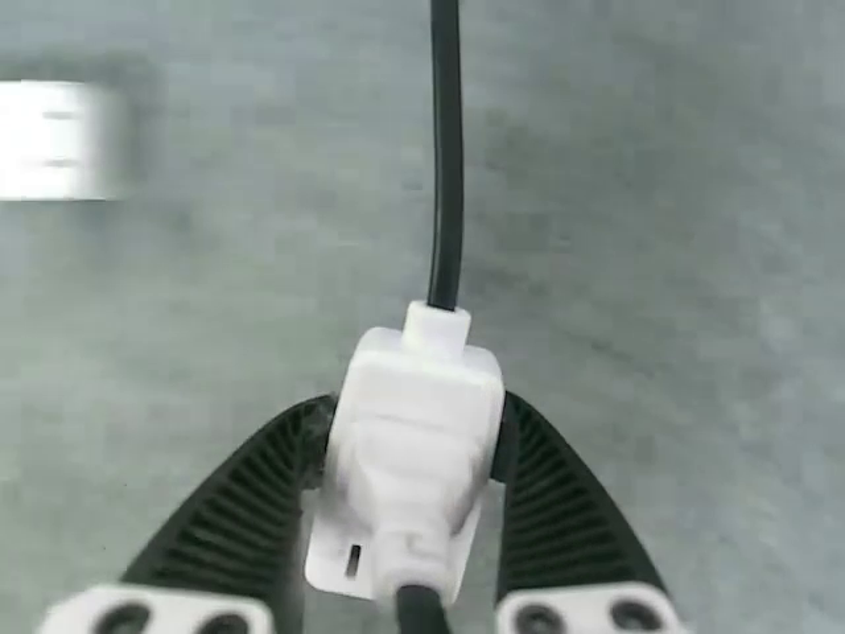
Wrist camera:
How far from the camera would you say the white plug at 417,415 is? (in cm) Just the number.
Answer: 11.7
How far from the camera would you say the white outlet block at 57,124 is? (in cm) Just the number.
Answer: 18.0
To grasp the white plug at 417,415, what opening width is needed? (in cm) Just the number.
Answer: 3.2
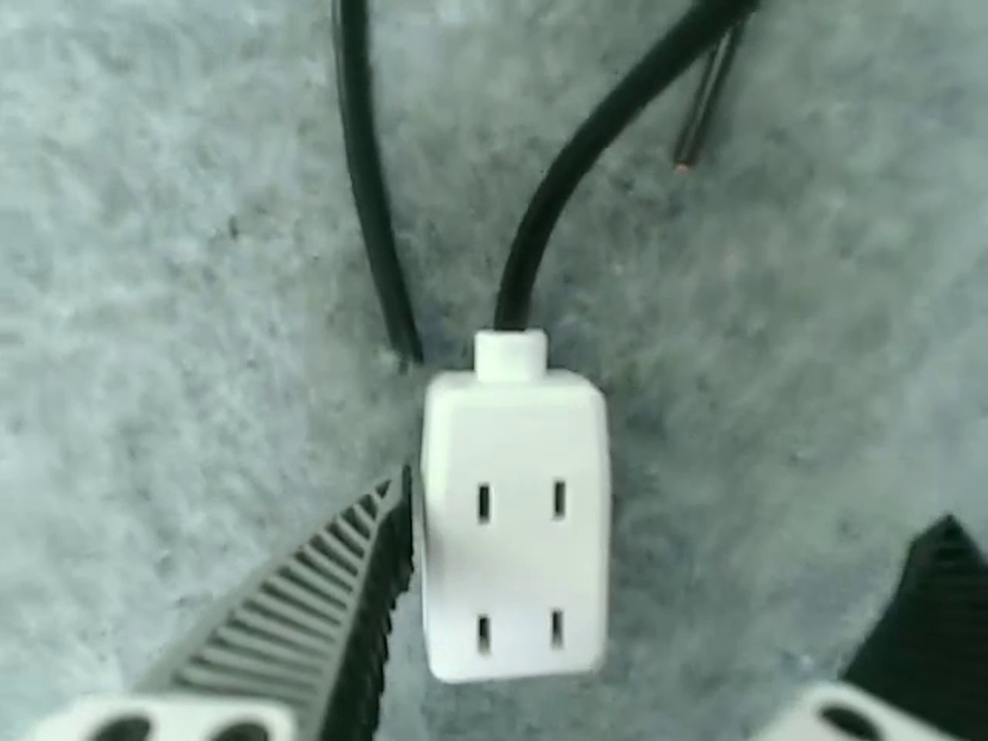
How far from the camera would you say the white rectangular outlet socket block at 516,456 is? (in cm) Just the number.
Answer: 10.5
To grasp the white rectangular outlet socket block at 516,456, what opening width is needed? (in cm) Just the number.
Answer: 2.9
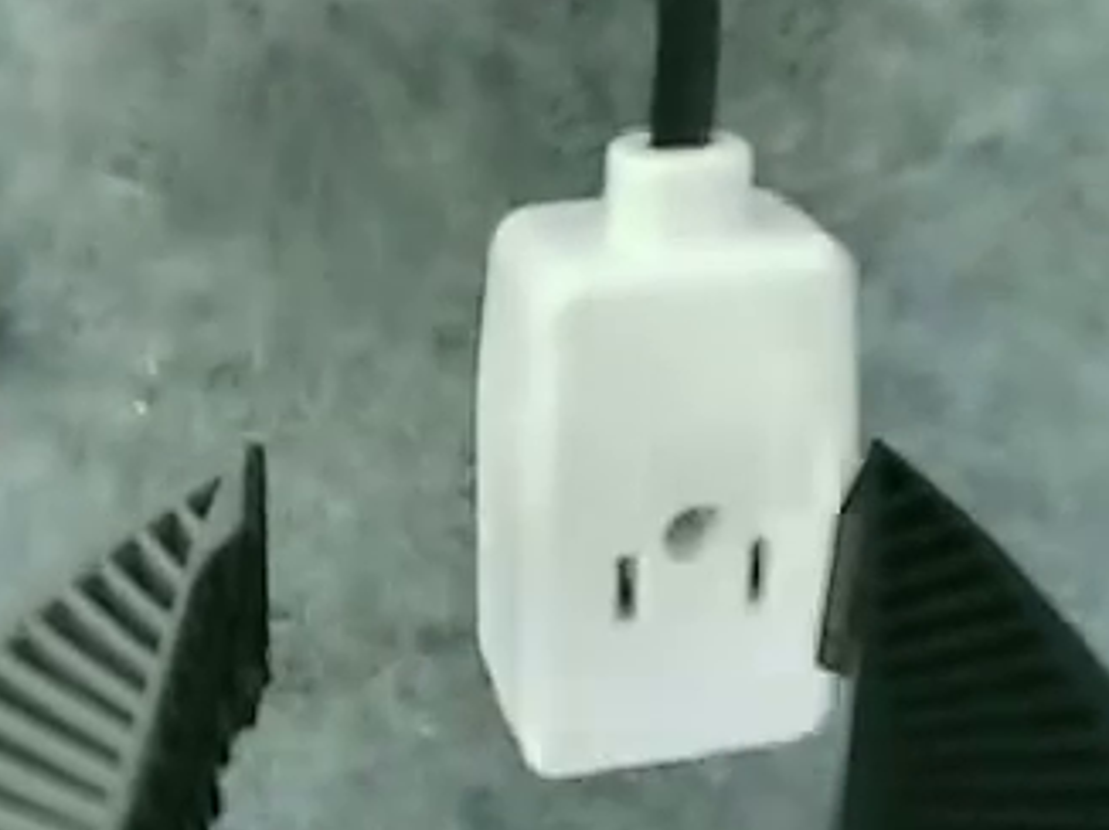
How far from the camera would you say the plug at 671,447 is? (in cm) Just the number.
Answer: 12.3
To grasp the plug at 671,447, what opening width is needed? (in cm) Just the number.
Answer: 3.2
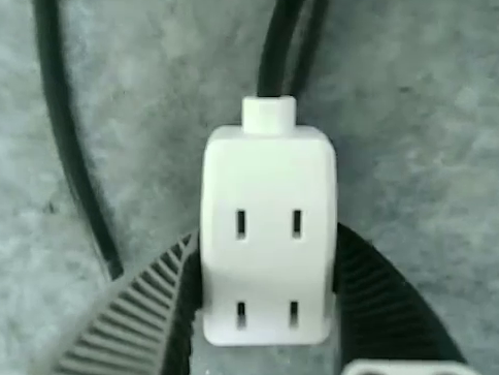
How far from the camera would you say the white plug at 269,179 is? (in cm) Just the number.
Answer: 9.7
